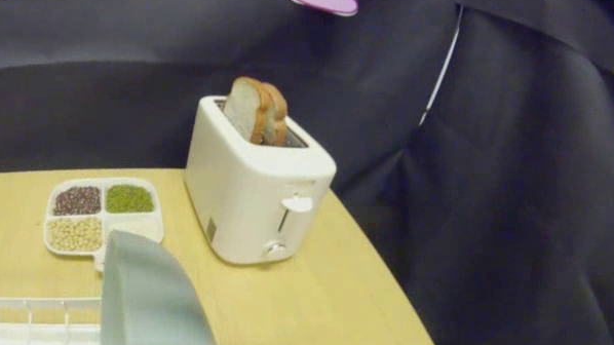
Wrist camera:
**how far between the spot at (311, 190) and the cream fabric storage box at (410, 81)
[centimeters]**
I don't see a cream fabric storage box.

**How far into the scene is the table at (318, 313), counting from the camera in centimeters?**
38.6 cm.

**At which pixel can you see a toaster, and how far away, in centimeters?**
(257, 190), 35.0 cm

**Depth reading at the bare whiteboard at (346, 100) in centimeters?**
The camera can't see the bare whiteboard from here.

